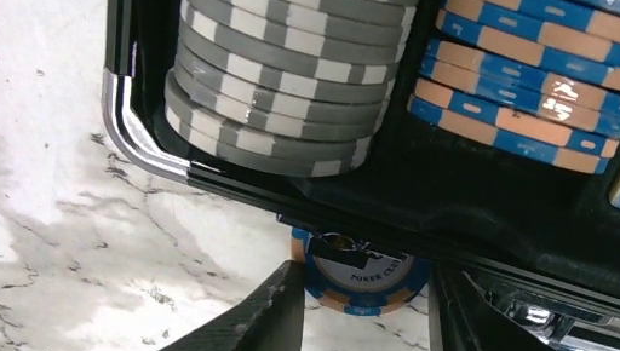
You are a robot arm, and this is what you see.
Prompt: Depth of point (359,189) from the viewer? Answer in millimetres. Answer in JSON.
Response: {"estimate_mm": 96}

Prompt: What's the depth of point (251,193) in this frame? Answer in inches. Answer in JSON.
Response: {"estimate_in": 4.2}

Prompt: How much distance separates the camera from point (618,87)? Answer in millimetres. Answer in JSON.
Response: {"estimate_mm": 75}

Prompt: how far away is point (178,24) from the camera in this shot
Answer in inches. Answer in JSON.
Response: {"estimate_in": 4.0}

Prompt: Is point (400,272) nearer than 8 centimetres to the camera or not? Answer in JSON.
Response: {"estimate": false}

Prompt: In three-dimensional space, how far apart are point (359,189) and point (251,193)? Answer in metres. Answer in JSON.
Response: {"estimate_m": 0.023}

